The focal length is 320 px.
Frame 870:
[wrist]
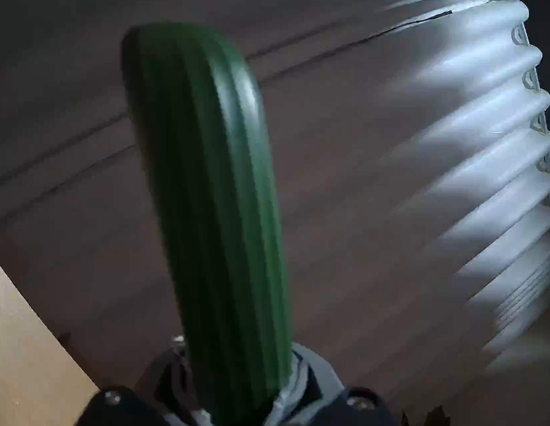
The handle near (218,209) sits 7cm from the camera.
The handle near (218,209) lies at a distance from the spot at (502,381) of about 232cm.
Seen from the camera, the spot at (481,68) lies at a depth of 133cm.
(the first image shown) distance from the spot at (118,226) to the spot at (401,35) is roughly 117cm
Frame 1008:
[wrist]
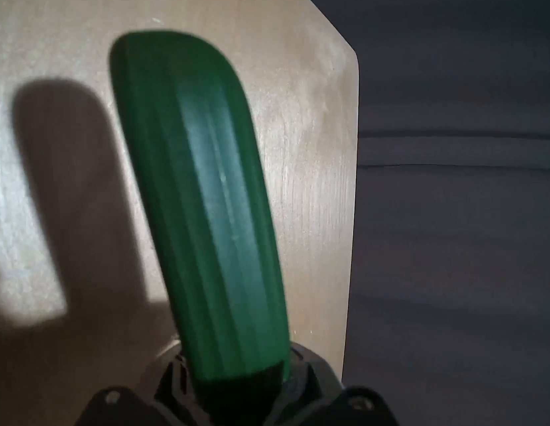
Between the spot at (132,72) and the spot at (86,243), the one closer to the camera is the spot at (132,72).
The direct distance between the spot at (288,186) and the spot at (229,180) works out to 15cm.
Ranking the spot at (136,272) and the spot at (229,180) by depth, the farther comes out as the spot at (136,272).
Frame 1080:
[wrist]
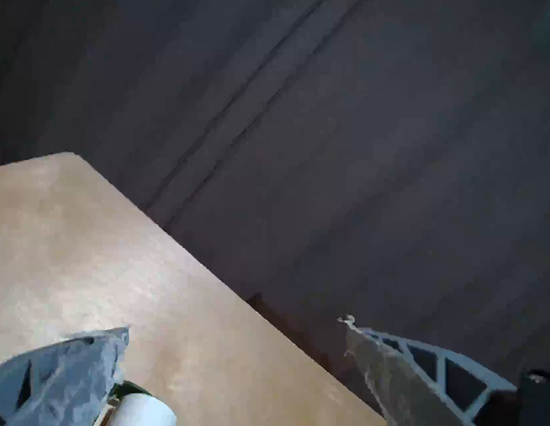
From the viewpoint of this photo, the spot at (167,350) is 28cm away.
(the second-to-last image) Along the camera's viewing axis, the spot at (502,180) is 81cm out.
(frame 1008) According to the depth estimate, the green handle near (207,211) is 7cm from the camera.
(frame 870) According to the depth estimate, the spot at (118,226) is 91cm from the camera.
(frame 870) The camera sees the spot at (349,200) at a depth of 121cm.
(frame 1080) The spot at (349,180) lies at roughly 102cm from the camera.
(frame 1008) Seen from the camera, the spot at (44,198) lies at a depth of 8cm.
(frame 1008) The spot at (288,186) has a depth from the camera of 21cm.
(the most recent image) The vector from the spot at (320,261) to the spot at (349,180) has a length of 29cm.
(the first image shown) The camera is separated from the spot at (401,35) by 116cm.
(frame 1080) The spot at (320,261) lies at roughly 111cm from the camera.
